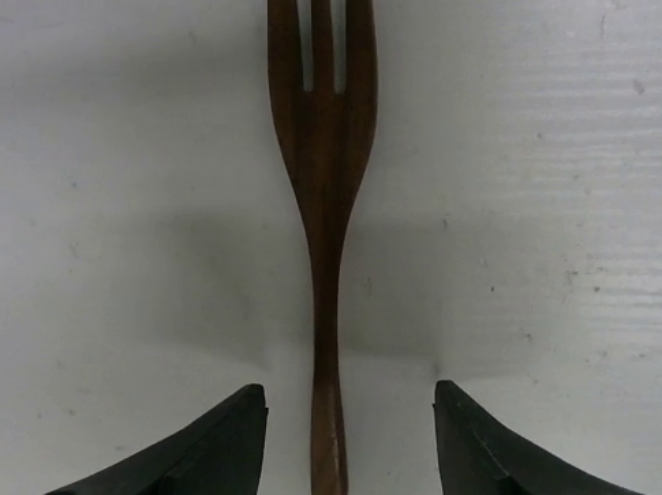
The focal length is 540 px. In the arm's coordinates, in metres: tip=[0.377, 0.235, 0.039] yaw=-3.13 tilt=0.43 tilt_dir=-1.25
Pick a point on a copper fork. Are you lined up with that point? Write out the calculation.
Copper fork: at (325, 126)
Spot straight below the gripper: (355, 374)
Gap right in the image: about -0.004 m
Gap up in the image: about 0.070 m
Image right, in the arm's axes = (cos(yaw), sin(yaw)) = (cos(-3.13), sin(-3.13)) = (-1.000, -0.012)
Image up, in the arm's axes = (-sin(yaw), cos(yaw)) = (0.012, -1.000)
Move = gap right * image right + gap up * image up = -0.004 * (-1.000, -0.012) + 0.070 * (0.012, -1.000) = (0.005, -0.070) m
New position = tip + move = (0.377, 0.235) + (0.005, -0.070) = (0.382, 0.165) m
Distance to move = sqrt(0.005^2 + (-0.070)^2) = 0.070 m
Lined up (within 0.02 m)? 0.070 >= 0.02, so no
